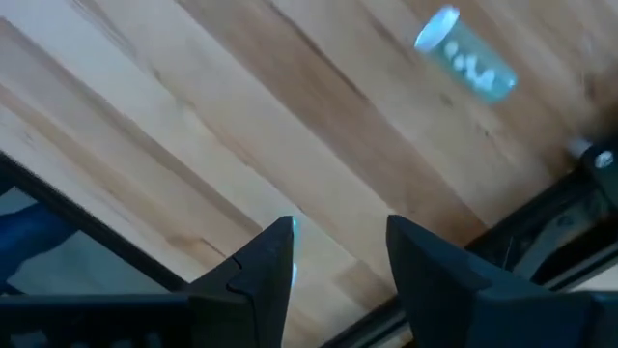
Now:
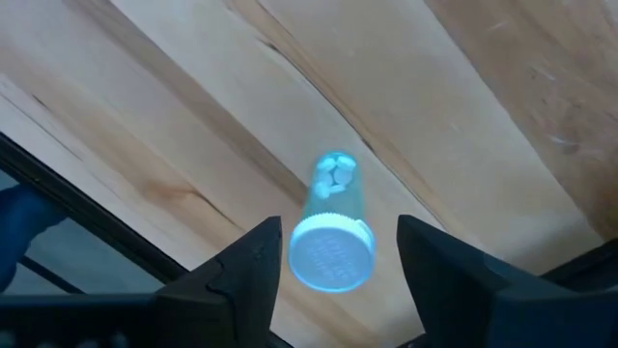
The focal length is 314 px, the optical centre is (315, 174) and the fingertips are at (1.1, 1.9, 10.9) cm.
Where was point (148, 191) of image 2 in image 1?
[174, 241]
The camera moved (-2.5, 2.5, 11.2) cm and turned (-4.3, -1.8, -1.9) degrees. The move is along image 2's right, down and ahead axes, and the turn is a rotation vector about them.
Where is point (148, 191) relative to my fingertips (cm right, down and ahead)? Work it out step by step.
In image 1: (174, 241)
Lens distortion: small
Corrected for the turn = (174, 241) rotated by (4.3, 1.8, 1.9) degrees = (186, 212)
Disparity in x = 186 - 148 = 38 px
Pixels from centre = 186 - 315 = -129 px
Depth = (focal length × move right - pixels from centre × move ahead) / disparity = (314 × (-2.5) - (-129) × 11.2) / 38 = (-785 - (-1444.8)) / 38 = 659.8 / 38 = 17.4 cm
Right of the camera = (x - centre x) × depth / focal length = (148 - 315) × 17.4 / 314 = -9.3 cm
Down from the camera = (y - centre y) × depth / focal length = (191 - 174) × 17.4 / 314 = 0.9 cm
Offset = (right, down, depth) - fingertips = (-9.3, 0.9, 17.4) - (1.1, 1.9, 10.9) = (-10.4, -1.0, 6.5) cm
Between the fingers? no
